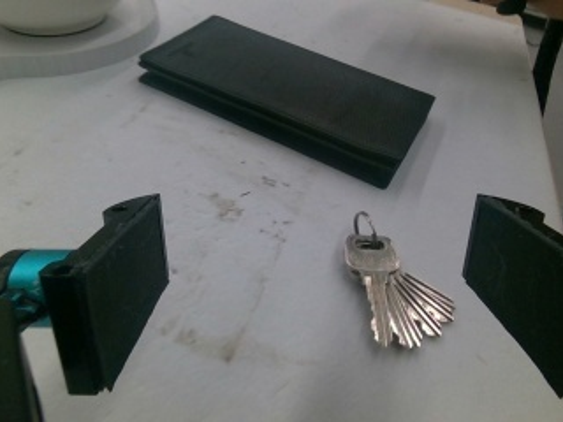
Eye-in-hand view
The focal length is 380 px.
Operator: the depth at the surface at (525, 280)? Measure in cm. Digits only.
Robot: 8.3
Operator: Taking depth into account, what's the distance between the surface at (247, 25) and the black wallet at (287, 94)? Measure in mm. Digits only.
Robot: 151
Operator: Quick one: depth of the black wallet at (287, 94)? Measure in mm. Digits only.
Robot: 245
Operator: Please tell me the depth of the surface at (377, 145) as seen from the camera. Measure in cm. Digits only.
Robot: 21.9
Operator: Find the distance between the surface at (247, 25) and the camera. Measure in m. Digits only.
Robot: 0.355
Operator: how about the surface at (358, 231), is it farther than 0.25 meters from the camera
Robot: No.
